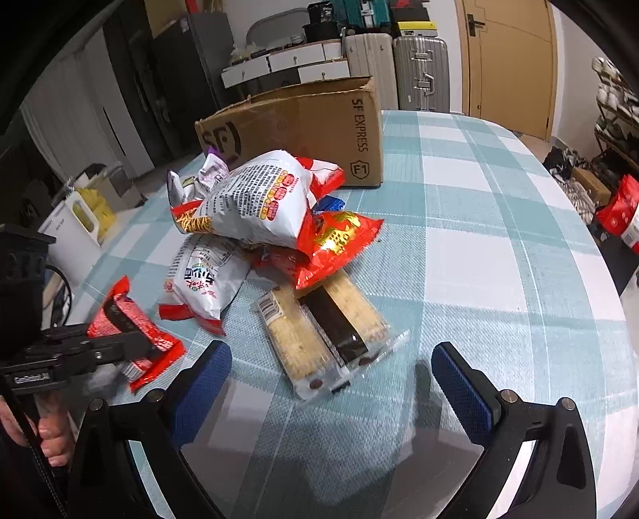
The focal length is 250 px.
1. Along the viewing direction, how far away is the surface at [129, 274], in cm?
Roughly 25.1 centimeters from the viewpoint.
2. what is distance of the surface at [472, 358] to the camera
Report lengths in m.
0.129 meters, roughly.
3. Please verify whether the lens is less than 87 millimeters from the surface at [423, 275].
No.
